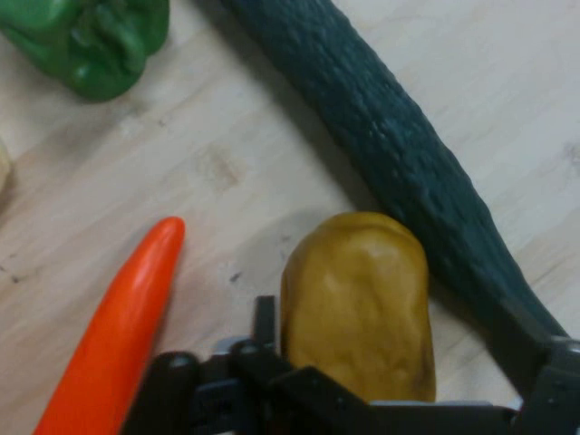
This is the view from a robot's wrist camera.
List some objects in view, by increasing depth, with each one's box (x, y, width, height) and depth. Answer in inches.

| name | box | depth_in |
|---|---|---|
| brown potato | [281, 213, 155, 188] | 7.3 |
| dark green cucumber | [222, 0, 344, 335] | 8.1 |
| orange carrot | [34, 218, 151, 217] | 8.2 |
| green bell pepper | [0, 0, 169, 101] | 9.0 |

